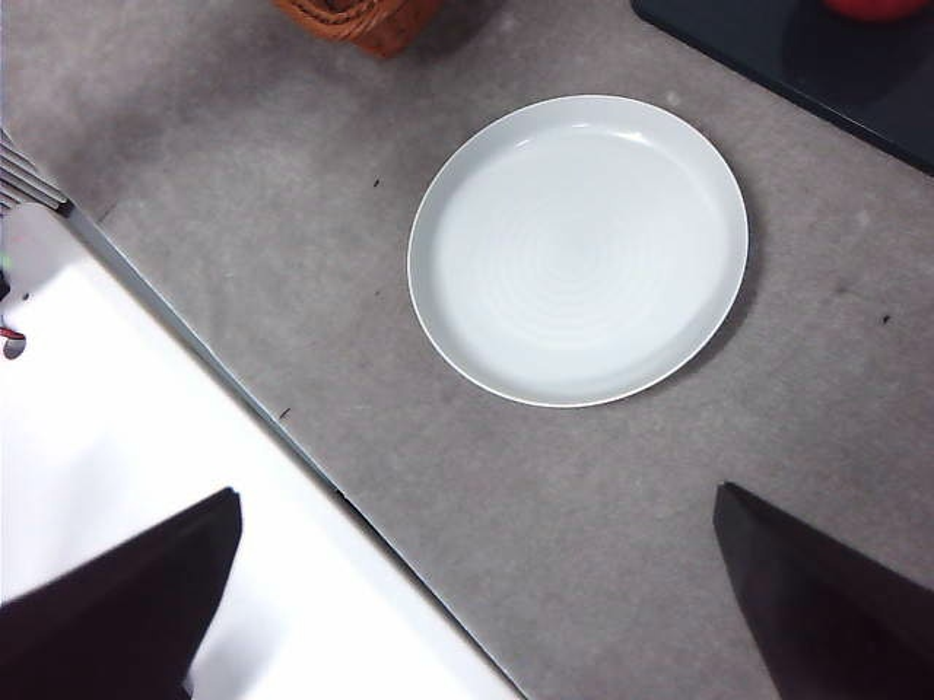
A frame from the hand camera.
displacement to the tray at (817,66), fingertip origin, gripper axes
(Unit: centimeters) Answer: Right by 18.6 centimetres / up by 8.5 centimetres / forward by 29.1 centimetres.
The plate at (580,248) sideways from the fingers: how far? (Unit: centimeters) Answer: Right by 5.7 centimetres.
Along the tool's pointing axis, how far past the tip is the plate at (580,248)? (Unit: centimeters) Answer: 26.5 centimetres.
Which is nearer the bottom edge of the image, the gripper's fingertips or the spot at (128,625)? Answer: The spot at (128,625).
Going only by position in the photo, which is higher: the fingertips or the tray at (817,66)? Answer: The tray at (817,66).
